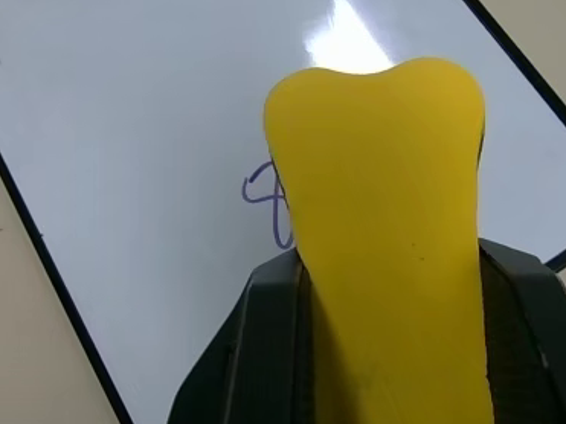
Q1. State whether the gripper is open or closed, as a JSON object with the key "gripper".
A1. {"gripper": "closed"}

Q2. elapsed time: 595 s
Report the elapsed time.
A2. 595 s

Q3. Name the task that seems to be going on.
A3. Possibly wiping marks off a whiteboard

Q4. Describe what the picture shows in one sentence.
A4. A dark gripper holds a large yellow object with a wavy end over a white board with black edges, partly covering a purple handwritten mark.

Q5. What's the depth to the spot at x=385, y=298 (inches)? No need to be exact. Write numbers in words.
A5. three inches

